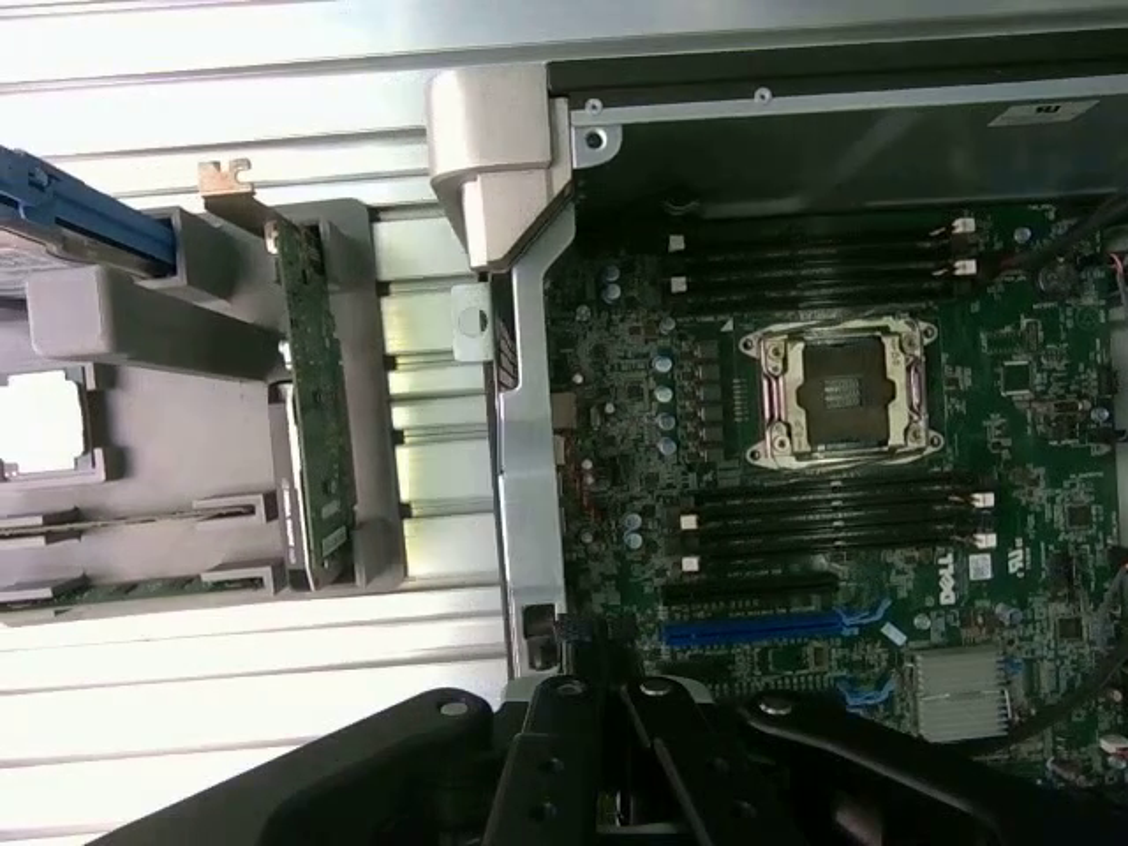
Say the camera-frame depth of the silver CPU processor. 0.352 m
